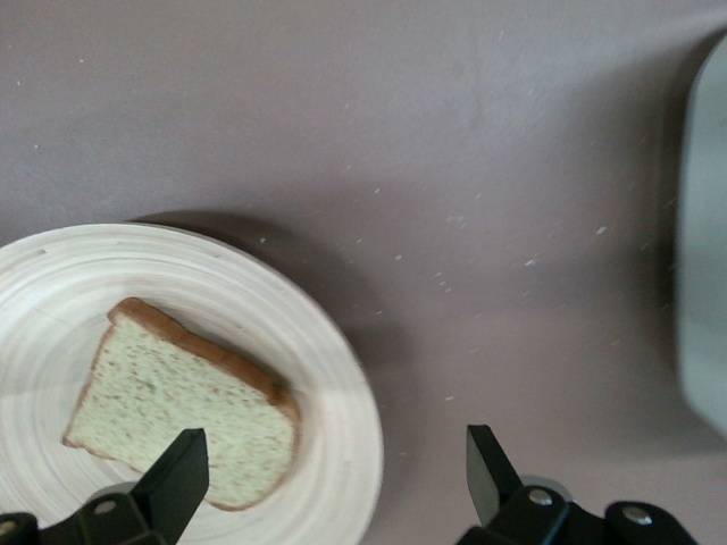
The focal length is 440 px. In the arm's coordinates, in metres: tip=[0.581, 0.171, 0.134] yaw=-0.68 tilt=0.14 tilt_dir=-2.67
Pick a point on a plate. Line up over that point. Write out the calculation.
Plate: pixel (329, 374)
Going straight down, the gripper lands at: (359, 316)
Error right in the image ≈ -0.016 m
Error up in the image ≈ -0.025 m
Image right, in the arm's axes = (cos(yaw), sin(yaw)) = (cos(-0.68), sin(-0.68)) = (0.778, -0.629)
Image up, in the arm's axes = (-sin(yaw), cos(yaw)) = (0.629, 0.778)
Move = error right * image right + error up * image up = -0.016 * (0.778, -0.629) + (-0.025) * (0.629, 0.778) = (-0.028, -0.009) m
Goal = tip + move = (0.581, 0.171) + (-0.028, -0.009) = (0.553, 0.162) m
Length of the move = sqrt((-0.028)^2 + (-0.009)^2) = 0.029 m
Lined up already (within 0.02 m)? 0.029 >= 0.02, so no
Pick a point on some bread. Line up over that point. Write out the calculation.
Bread: pixel (182, 420)
Going straight down, the gripper lands at: (359, 316)
Error right in the image ≈ -0.112 m
Error up in the image ≈ -0.061 m
Image right, in the arm's axes = (cos(yaw), sin(yaw)) = (cos(-0.68), sin(-0.68)) = (0.778, -0.629)
Image up, in the arm's axes = (-sin(yaw), cos(yaw)) = (0.629, 0.778)
Move = error right * image right + error up * image up = -0.112 * (0.778, -0.629) + (-0.061) * (0.629, 0.778) = (-0.126, 0.023) m
Goal = tip + move = (0.581, 0.171) + (-0.126, 0.023) = (0.455, 0.194) m
Length of the move = sqrt((-0.126)^2 + 0.023^2) = 0.128 m
Lined up already (within 0.02 m)? 0.128 >= 0.02, so no
